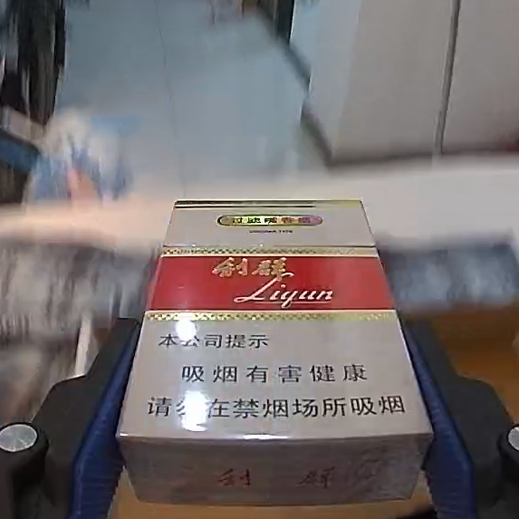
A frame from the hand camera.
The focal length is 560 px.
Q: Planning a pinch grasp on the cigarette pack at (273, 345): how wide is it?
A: 5.4 cm
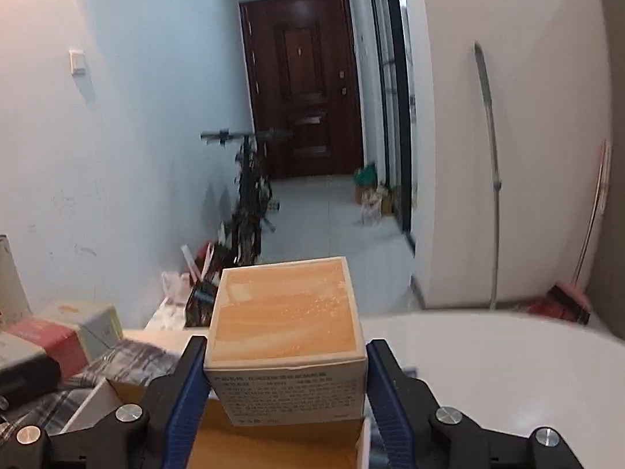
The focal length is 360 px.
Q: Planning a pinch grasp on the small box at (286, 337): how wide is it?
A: 4.8 cm
